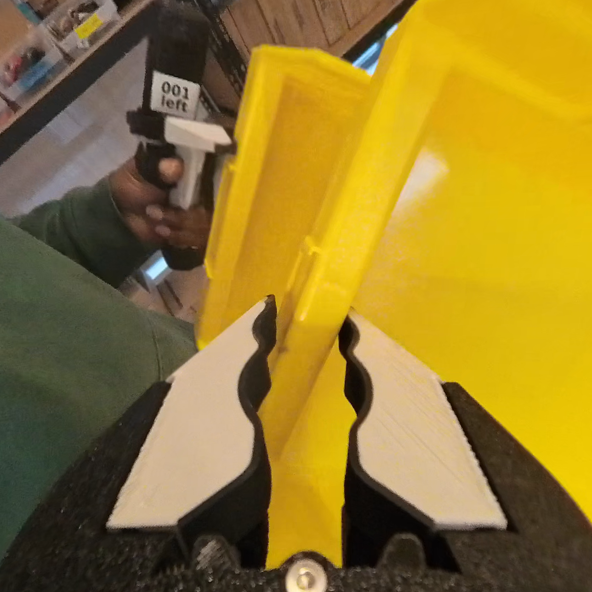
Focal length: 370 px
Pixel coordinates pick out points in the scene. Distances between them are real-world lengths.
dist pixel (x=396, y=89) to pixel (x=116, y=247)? Roughly 35.1 centimeters in a straight line.
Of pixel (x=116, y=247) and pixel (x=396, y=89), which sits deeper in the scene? It's pixel (x=116, y=247).
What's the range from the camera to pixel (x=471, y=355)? The depth is 19.2 centimeters.
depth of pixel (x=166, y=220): The depth is 33.4 centimeters.
